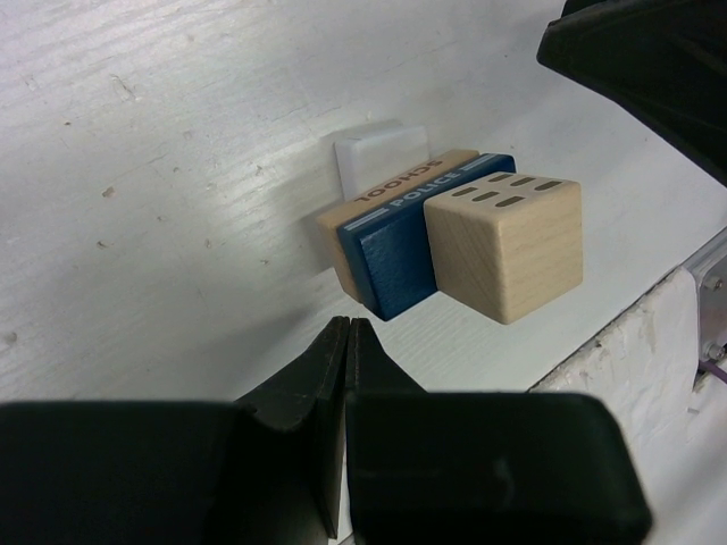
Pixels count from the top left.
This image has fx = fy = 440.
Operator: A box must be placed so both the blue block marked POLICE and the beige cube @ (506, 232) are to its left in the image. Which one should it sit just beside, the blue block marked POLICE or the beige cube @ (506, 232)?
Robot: The beige cube
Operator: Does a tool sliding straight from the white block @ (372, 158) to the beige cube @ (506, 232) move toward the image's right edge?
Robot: Yes
